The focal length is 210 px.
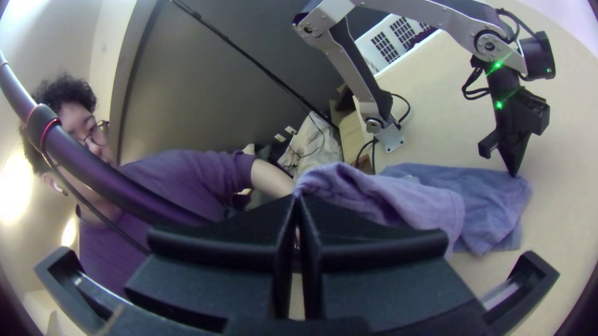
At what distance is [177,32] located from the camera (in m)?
1.41

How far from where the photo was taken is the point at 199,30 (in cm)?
141.5

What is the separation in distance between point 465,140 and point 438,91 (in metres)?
0.17

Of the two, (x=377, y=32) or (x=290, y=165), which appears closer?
(x=377, y=32)

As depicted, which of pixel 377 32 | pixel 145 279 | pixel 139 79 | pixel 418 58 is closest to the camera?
pixel 145 279

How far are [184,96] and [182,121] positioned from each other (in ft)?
1.12

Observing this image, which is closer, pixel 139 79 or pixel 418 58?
pixel 418 58

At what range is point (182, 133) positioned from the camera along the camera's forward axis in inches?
84.89

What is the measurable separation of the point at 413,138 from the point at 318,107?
1455 mm

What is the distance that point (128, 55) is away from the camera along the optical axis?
1411 millimetres

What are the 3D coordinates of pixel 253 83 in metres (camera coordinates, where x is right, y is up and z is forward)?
(-0.399, 0.514, 1.768)

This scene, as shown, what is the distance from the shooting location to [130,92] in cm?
177.2

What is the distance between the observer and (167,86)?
174.9cm

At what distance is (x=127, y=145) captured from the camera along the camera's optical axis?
2.33 m

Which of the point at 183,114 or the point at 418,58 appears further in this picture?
the point at 183,114

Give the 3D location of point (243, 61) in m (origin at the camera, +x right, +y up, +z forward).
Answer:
(-0.461, 0.668, 1.626)

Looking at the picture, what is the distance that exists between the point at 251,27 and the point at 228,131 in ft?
3.65

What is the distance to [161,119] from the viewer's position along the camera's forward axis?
2.02 meters

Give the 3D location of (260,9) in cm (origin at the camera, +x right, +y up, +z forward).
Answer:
(-28.9, 98.2, 133.1)

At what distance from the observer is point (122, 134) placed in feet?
7.21

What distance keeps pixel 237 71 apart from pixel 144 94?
112.6 cm

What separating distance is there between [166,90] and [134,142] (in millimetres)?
1193

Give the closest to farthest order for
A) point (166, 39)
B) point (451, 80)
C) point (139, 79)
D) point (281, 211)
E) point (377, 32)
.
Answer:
point (281, 211), point (451, 80), point (377, 32), point (166, 39), point (139, 79)
